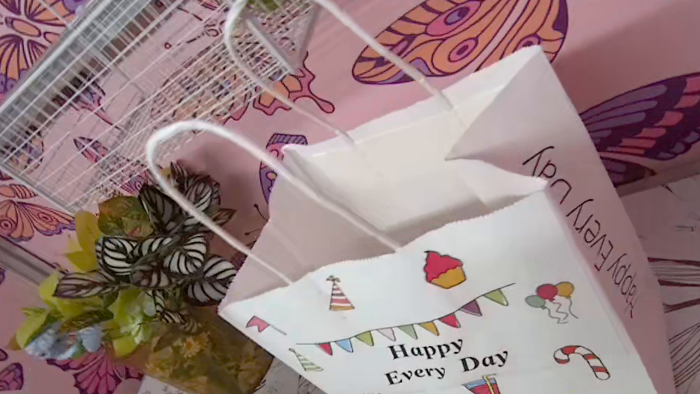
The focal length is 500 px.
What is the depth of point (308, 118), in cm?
54.4
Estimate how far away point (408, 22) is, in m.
0.44
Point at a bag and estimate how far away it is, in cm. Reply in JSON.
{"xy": [459, 300], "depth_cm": 26.5}
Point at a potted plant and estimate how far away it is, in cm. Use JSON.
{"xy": [146, 334], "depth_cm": 60.8}
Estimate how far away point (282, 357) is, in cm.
33.9
